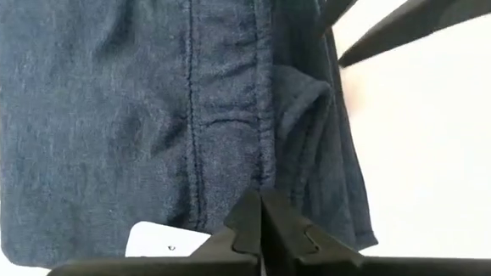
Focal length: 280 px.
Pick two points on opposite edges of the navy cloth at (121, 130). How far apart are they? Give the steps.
Real size ≈ 16.9 cm
Endpoints: (0, 134), (348, 123)
Size in pixels = √((348 − 0)² + (134 − 123)²) = 348 px
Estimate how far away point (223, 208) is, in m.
0.101
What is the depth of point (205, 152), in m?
0.103
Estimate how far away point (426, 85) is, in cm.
16.8
